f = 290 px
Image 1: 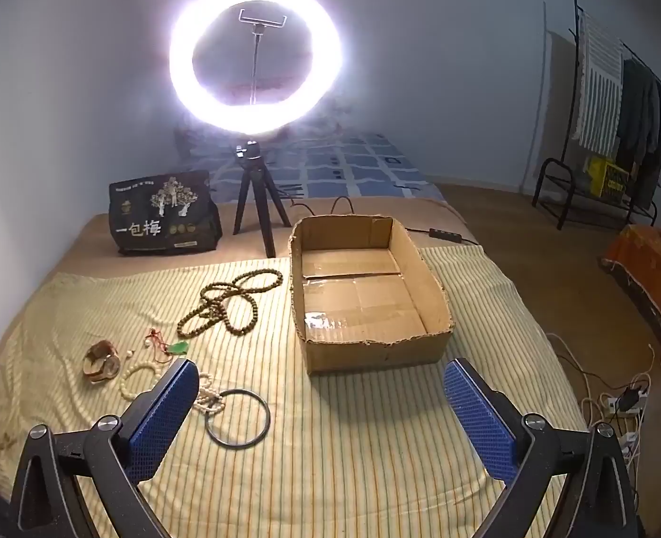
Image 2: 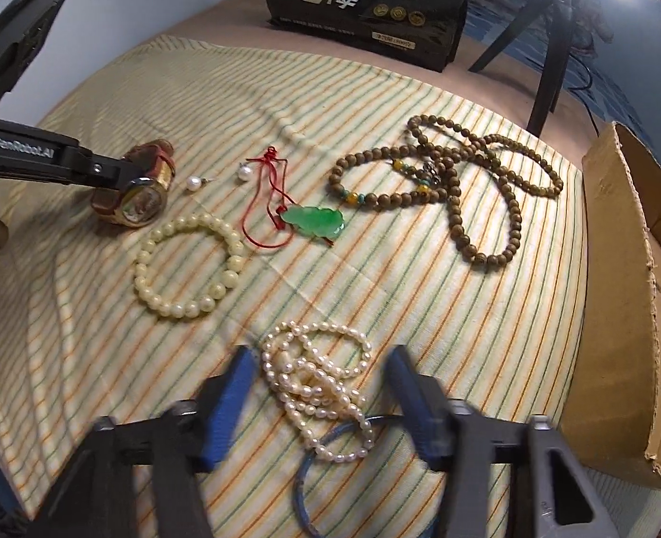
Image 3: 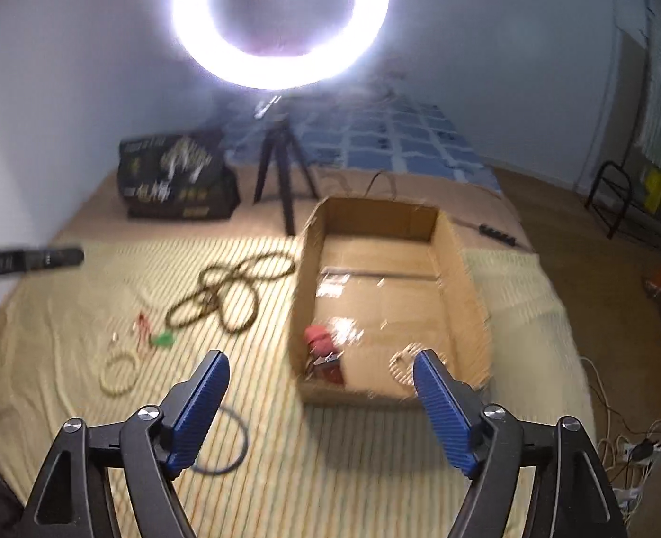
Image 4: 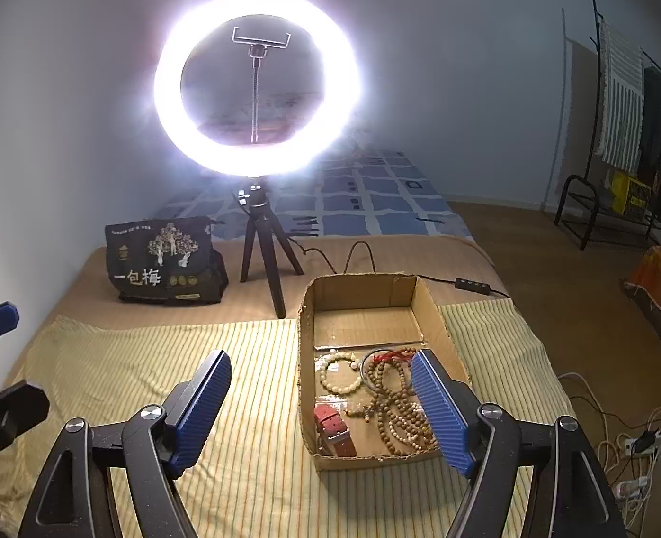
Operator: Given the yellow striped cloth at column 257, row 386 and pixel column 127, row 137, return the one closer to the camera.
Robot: The yellow striped cloth at column 257, row 386
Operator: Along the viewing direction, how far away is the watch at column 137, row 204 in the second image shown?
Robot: About 0.136 m
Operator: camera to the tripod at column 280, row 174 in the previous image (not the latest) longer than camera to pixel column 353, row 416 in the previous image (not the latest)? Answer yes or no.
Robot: Yes
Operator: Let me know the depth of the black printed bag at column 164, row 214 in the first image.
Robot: About 0.477 m
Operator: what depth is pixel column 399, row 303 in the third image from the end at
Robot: About 0.127 m
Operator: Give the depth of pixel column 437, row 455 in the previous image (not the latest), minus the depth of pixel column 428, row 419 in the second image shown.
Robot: 0.139 m
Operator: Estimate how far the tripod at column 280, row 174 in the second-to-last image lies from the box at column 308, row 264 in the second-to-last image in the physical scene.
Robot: About 0.160 m
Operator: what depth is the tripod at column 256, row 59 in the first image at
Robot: About 0.352 m
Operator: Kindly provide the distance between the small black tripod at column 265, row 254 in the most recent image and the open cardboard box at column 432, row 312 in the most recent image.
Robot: About 0.256 m
